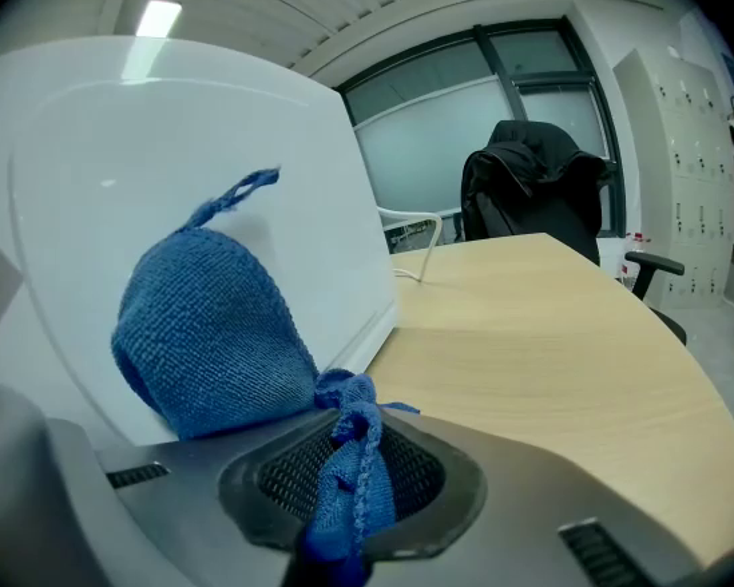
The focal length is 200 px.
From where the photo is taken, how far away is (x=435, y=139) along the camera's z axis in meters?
1.798

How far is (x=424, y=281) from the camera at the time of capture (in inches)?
14.50

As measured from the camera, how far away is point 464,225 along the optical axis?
651 millimetres

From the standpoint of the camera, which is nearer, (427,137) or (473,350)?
(473,350)

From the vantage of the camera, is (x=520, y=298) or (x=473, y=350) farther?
(x=520, y=298)

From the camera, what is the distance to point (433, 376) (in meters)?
0.156

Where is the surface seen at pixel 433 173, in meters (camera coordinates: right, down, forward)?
(0.713, -1.281, 1.958)

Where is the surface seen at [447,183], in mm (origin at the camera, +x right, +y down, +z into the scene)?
(846, -1159, 1948)

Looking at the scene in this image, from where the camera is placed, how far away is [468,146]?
1690 mm

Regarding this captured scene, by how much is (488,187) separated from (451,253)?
0.908 feet

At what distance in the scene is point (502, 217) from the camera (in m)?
0.563

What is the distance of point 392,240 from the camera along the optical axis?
2.542 metres

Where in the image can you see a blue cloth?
[206,324]

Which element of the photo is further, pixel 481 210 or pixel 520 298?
pixel 481 210

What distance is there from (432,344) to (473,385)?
6.6 centimetres

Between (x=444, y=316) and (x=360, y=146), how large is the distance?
103.41 inches

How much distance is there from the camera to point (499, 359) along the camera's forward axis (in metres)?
0.146

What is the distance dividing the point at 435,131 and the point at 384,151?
0.593 metres
